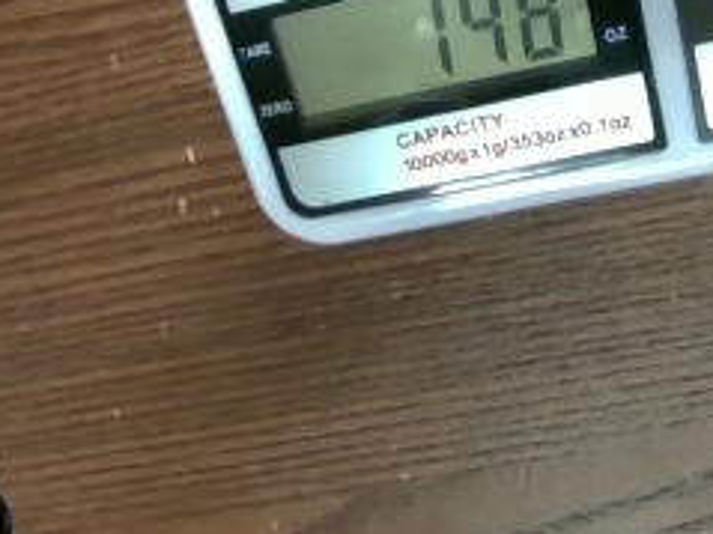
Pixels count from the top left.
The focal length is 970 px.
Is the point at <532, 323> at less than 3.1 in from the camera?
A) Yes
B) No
B
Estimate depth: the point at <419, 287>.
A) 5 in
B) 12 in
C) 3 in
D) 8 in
D
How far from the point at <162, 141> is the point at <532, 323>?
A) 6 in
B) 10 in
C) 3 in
C
